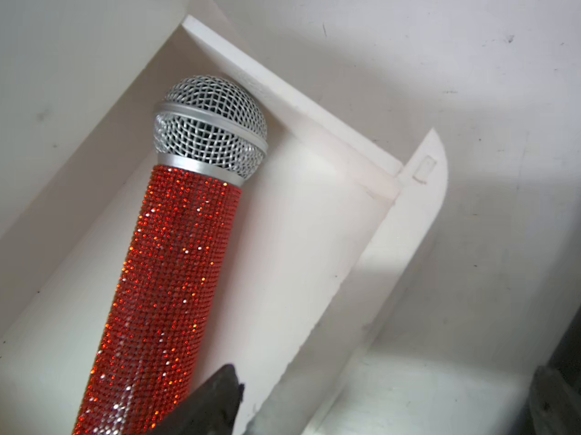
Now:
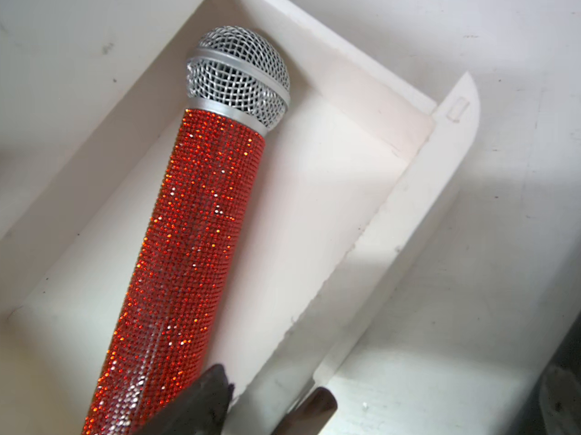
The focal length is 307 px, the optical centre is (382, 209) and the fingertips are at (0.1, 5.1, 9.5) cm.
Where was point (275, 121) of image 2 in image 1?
[253, 170]
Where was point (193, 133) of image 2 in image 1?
[164, 192]
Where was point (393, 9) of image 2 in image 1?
[372, 58]
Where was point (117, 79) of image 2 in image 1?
[58, 144]
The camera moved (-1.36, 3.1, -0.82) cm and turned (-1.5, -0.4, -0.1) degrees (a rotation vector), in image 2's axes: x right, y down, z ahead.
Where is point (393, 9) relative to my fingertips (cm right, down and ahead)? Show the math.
Same point in image 1: (372, 58)
Lens distortion: small, but non-square pixels can throw off triangulation
Estimated depth ≈ 20.1 cm
Right of the camera ≈ 0.7 cm
Down from the camera ≈ -12.2 cm
From the fingertips = (right, down, depth) - fingertips = (0.7, -12.2, 20.1) - (0.1, 5.1, 9.5) = (0.6, -17.3, 10.6) cm
Would closing now pinch that exact spot? no
